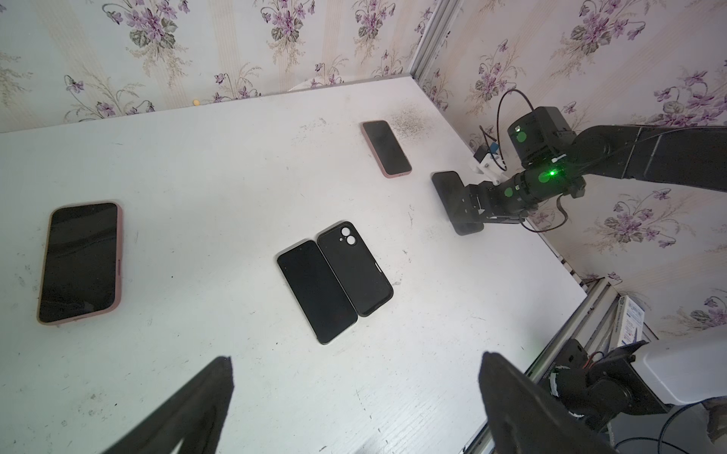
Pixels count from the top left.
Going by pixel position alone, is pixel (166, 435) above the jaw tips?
No.
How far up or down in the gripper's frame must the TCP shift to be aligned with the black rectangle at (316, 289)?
18.0 cm down.
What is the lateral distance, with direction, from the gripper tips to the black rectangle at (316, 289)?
6.7 cm to the left.
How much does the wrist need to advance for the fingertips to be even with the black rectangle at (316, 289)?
25.4 cm.
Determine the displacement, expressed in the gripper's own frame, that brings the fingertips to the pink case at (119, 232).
33.9 cm to the left, 8.5 cm down, 25.5 cm forward.
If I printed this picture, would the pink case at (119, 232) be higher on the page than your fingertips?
Yes.
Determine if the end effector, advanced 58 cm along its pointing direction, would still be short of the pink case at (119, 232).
No.
